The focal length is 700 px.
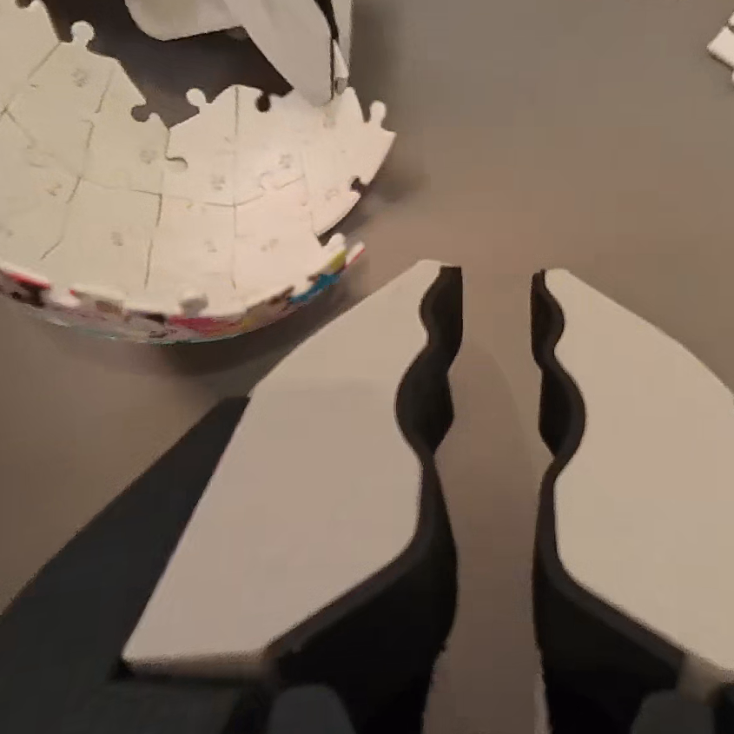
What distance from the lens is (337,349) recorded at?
10.4cm

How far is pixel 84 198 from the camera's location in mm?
216

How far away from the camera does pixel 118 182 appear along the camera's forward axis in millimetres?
224

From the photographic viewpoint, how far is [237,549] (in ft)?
0.255

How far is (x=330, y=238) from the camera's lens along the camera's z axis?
0.232m

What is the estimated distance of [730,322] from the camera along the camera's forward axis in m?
0.188

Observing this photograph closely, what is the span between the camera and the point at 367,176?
222mm
